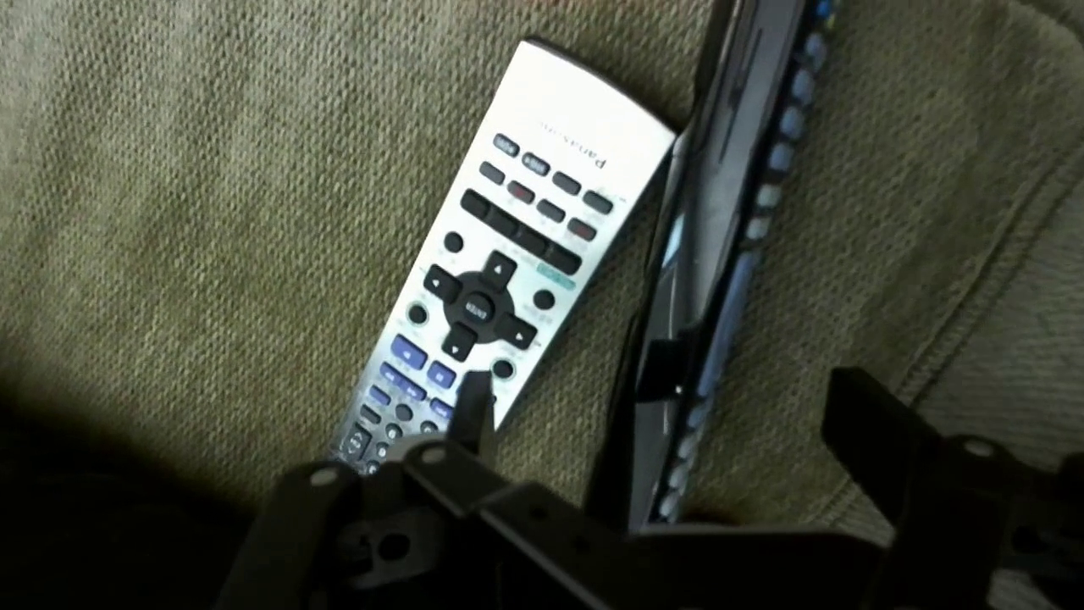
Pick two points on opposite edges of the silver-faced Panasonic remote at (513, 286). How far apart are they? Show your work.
Actual size ≈ 5.1 cm
Edges: (423, 243), (568, 313)
Size in pixels = √((568 - 423)² + (313 - 243)²) = 161 px
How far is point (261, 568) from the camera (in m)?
0.087
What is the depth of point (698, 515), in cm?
22.6
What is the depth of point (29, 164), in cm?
24.4
